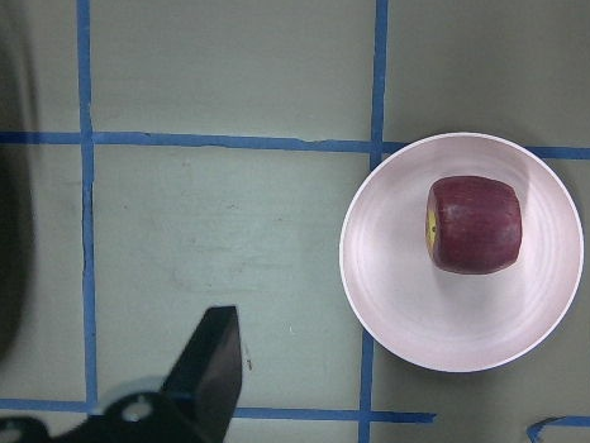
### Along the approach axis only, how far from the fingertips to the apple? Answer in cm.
Roughly 25.1 cm

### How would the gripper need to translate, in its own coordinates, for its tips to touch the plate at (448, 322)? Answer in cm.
Right: 4.5 cm, down: 15.1 cm and forward: 31.8 cm

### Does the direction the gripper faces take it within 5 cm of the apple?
No

